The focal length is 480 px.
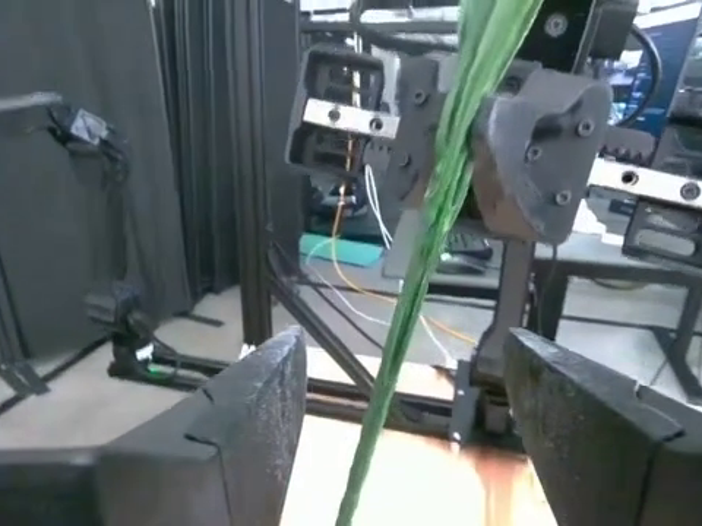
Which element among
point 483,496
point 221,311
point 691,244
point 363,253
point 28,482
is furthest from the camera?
point 363,253

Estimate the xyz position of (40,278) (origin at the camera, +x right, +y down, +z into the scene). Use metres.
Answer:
(-1.406, 0.070, 2.174)

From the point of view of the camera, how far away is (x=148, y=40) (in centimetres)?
221.2

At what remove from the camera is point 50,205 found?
2.110 meters

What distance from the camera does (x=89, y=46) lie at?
202.5 centimetres

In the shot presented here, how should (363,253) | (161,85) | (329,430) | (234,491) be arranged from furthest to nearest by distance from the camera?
(363,253)
(161,85)
(329,430)
(234,491)

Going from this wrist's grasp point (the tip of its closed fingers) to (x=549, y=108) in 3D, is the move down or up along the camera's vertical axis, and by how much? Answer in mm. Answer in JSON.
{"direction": "up", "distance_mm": 71}

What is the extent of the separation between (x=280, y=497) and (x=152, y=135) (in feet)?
8.369

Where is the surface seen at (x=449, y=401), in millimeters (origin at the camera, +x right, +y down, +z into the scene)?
(155, 216, 734)

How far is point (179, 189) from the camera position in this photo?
259.8cm

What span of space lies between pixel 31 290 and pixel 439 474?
219.3 centimetres

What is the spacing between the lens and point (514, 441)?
66.3 cm

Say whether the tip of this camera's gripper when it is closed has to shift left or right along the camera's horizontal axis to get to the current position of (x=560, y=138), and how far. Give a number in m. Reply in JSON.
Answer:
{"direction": "right", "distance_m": 0.060}

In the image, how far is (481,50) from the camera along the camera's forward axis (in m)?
0.118

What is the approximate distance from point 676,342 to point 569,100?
2.763 metres

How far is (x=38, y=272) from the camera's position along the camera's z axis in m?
2.162

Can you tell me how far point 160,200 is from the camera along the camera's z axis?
249.0cm

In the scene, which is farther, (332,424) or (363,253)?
(363,253)

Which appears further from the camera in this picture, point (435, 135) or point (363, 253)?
point (363, 253)

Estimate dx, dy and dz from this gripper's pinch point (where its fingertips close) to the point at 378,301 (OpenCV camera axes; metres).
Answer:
(0.157, 0.223, 2.846)

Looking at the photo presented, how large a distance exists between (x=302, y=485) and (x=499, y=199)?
0.564m

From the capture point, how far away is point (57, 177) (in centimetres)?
209.8

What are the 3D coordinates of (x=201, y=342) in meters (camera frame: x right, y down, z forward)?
(-0.781, 0.417, 2.498)

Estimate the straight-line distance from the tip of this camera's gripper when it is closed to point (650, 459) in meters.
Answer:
0.056

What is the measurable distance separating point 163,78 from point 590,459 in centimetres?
265.1

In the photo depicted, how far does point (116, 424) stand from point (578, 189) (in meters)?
2.130

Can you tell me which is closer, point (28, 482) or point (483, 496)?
point (28, 482)
